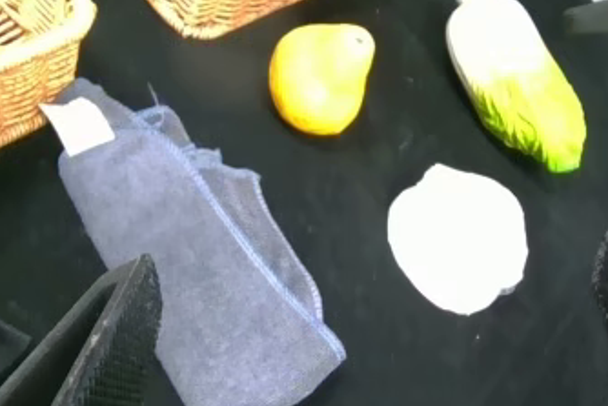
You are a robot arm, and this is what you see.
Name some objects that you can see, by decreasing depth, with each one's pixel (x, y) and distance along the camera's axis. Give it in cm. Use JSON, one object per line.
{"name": "green napa cabbage", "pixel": [539, 115], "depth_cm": 46.9}
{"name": "white round object", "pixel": [459, 237], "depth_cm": 41.4}
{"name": "yellow lemon", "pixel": [317, 71], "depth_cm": 38.5}

